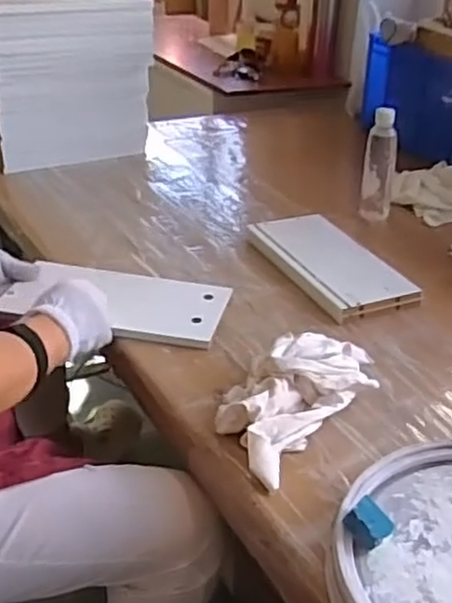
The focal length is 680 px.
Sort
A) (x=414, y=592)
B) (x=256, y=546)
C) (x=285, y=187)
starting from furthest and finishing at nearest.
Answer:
(x=285, y=187) → (x=256, y=546) → (x=414, y=592)

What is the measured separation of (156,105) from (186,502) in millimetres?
1511

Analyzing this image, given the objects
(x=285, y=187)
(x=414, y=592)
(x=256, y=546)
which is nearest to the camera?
(x=414, y=592)

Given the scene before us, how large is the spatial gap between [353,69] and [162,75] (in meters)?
0.616

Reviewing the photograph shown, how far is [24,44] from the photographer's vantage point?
1.354 metres

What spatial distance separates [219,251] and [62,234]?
262 mm

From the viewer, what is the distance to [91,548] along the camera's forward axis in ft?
2.494

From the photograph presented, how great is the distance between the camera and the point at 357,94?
201.1cm

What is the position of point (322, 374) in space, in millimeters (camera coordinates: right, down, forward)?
(114, 88, 791)

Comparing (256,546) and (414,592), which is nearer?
(414,592)

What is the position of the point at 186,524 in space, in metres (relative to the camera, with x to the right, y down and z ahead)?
(-0.045, 0.258, 0.766)

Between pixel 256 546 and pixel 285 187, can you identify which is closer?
pixel 256 546

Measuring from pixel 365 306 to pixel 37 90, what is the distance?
31.42 inches

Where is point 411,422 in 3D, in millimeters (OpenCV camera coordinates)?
(223, 147, 789)

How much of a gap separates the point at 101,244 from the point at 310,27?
131.2 centimetres

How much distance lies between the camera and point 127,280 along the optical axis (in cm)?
106.8

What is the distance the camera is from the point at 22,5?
1.319 m

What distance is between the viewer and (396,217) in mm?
1397

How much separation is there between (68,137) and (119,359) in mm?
735

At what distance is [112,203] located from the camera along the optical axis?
133.2 centimetres

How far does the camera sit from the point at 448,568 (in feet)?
1.889

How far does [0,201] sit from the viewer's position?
137.8 centimetres
